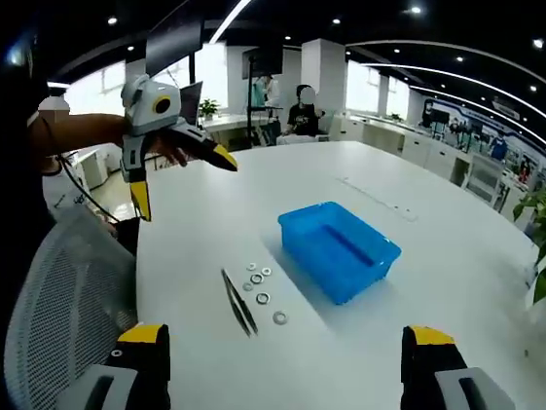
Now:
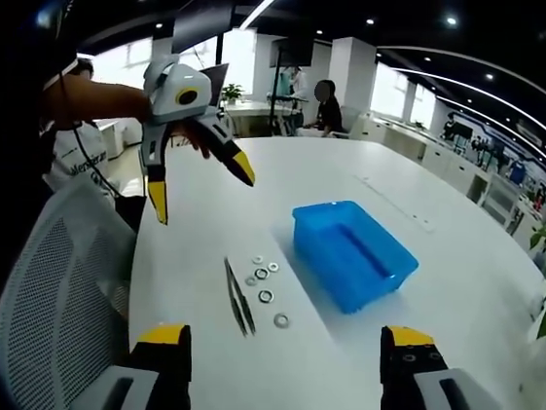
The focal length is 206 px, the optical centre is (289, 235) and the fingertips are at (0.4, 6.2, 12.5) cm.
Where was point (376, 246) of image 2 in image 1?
[360, 241]
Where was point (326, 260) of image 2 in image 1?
[314, 258]
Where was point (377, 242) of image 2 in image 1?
[360, 236]
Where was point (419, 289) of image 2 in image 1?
[407, 275]
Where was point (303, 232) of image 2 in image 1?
[290, 236]
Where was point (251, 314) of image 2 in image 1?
[251, 315]
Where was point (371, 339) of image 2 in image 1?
[364, 326]
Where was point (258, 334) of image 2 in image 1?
[260, 333]
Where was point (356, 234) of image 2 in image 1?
[341, 232]
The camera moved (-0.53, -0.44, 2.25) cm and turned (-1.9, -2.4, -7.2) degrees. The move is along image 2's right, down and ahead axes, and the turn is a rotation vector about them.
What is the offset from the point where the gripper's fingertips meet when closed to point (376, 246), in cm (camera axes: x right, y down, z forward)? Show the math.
In image 1: (360, 241)
Lens distortion: small
Corrected for the turn = (360, 241) rotated by (1.9, 2.4, 7.2) degrees = (369, 244)
Parallax in x = 369 - 376 = -7 px, too small to triangulate
Depth: about 30.6 cm
Right of the camera: about 13.7 cm
Down from the camera: about 1.7 cm
Offset = (right, down, depth) - fingertips = (13.7, 1.7, 30.6) - (0.4, 6.2, 12.5) = (13.3, -4.5, 18.1) cm
Between the fingers? no
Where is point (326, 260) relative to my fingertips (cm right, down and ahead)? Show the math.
In image 1: (314, 258)
Lens distortion: small
Corrected for the turn = (314, 258) rotated by (1.9, 2.4, 7.2) degrees = (320, 255)
Parallax in x = 320 - 326 = -6 px, too small to triangulate
Depth: about 24.7 cm
Right of the camera = (x - centre x) * depth / focal length = (326 - 289) * 24.7 / 206 = 4.4 cm
Down from the camera = (y - centre y) * depth / focal length = (260 - 235) * 24.7 / 206 = 3.0 cm
Offset = (right, down, depth) - fingertips = (4.4, 3.0, 24.7) - (0.4, 6.2, 12.5) = (4.0, -3.2, 12.2) cm
Between the fingers? no
